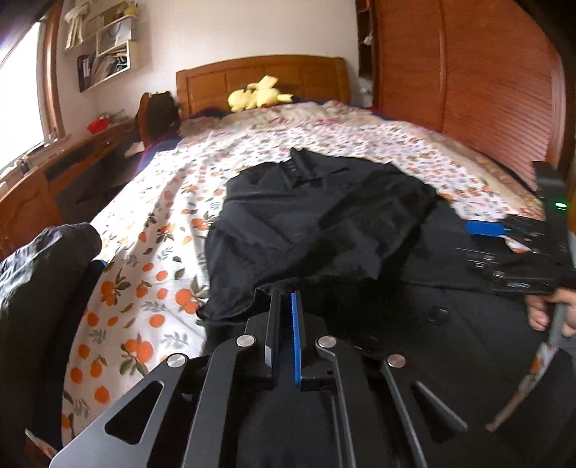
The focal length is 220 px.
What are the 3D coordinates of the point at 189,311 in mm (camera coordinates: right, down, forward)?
(-124, 88, 253)

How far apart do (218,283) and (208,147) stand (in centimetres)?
77.2

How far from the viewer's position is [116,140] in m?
1.17

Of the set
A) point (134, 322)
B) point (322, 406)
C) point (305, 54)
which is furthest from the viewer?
point (305, 54)

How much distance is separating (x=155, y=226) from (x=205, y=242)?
0.14 metres

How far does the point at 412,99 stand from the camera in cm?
106.2

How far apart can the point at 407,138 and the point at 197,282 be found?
0.97 metres

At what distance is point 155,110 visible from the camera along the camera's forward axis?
3.218 ft

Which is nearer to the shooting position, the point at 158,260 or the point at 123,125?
the point at 158,260

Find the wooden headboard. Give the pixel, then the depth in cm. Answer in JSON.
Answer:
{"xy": [246, 73], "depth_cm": 144.0}

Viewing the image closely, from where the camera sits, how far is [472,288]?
8.03 inches

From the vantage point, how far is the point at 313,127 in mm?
1009

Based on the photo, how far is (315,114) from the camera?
1336 millimetres

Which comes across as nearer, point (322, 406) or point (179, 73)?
point (322, 406)

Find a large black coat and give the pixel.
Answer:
(324,223)

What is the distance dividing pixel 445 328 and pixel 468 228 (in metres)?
0.14

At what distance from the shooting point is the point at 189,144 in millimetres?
1005

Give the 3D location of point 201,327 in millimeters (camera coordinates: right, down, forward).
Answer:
(-98, 98, 231)

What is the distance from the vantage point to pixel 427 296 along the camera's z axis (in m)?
0.22
